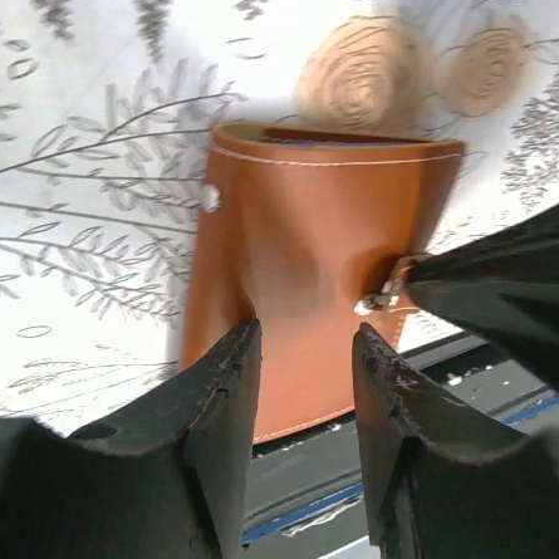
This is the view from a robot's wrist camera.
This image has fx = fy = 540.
you're the gripper. is the card holder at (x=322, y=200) less than 2 in from your fingertips?
=> yes
